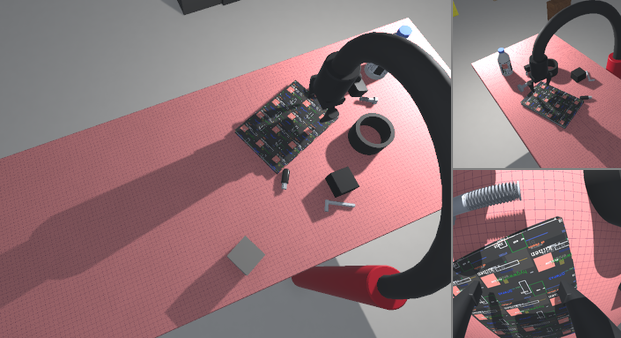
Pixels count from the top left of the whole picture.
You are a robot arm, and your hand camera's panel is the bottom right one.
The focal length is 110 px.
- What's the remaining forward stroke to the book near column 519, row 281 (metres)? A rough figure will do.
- 0.02 m.
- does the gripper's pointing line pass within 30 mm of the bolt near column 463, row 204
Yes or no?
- No.
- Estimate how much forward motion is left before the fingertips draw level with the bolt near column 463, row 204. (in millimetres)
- 7 mm.
